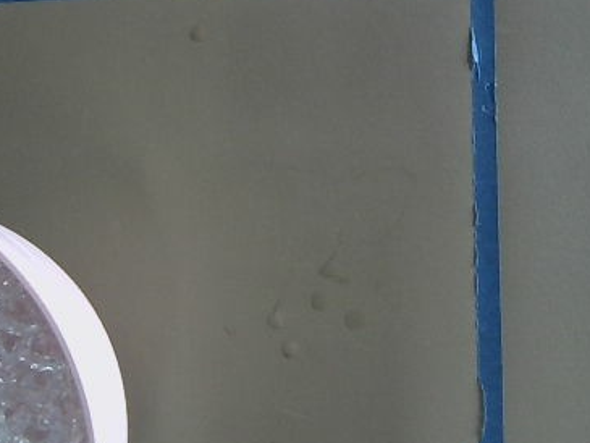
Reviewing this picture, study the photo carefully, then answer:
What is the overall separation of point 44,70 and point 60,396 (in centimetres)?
15.2

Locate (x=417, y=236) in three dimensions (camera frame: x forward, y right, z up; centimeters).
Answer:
(33.1, 5.4, -0.7)

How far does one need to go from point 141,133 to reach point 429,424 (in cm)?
18.5

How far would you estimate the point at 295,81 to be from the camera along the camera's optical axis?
0.337m

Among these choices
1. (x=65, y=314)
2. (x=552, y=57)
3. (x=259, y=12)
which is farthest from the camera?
(x=259, y=12)

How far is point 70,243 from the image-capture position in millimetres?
359

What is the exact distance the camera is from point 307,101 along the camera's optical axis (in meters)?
0.336

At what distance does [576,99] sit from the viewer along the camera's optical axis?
317 millimetres

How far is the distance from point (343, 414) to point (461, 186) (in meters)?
0.114

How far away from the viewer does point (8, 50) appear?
1.183 feet

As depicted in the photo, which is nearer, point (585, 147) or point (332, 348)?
point (585, 147)

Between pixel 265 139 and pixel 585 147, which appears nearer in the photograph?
pixel 585 147

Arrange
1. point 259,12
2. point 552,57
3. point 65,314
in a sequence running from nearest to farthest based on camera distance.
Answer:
point 65,314
point 552,57
point 259,12

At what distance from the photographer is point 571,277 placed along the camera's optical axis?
321 millimetres

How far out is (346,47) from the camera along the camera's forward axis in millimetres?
332

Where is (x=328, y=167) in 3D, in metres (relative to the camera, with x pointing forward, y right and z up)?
(0.336, 0.015, 0.024)

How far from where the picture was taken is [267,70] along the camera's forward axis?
0.339 m

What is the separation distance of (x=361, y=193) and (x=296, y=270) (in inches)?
1.80

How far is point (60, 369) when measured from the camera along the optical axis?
0.318 meters

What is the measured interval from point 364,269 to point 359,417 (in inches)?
2.59

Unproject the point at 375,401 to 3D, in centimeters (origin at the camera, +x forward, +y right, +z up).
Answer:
(33.9, 3.6, -7.9)

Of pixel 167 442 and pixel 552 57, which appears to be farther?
pixel 167 442

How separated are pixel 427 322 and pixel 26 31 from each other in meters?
0.234
